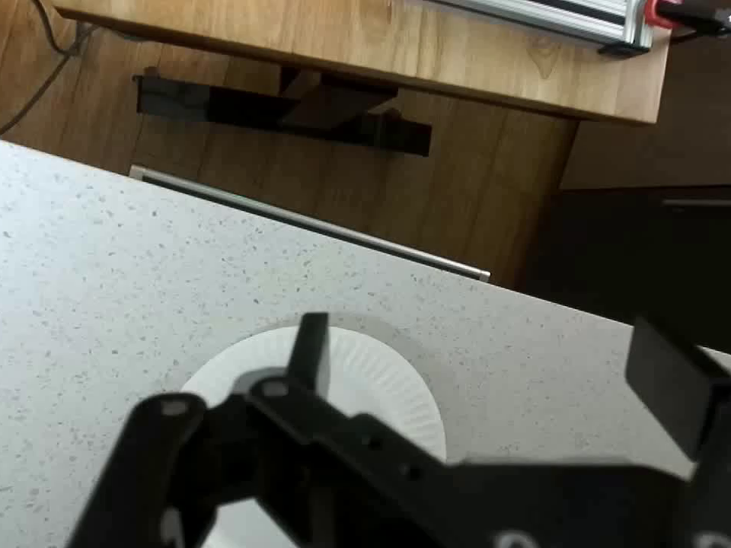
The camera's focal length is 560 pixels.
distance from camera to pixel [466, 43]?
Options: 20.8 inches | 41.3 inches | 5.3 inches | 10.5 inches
20.8 inches

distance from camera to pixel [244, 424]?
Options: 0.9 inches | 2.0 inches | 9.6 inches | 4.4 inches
4.4 inches

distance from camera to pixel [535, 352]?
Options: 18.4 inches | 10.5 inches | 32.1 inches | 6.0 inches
18.4 inches

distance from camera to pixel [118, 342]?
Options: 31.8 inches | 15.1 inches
15.1 inches

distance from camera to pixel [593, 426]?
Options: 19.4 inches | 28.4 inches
19.4 inches

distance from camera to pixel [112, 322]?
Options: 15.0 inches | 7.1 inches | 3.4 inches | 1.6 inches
15.0 inches

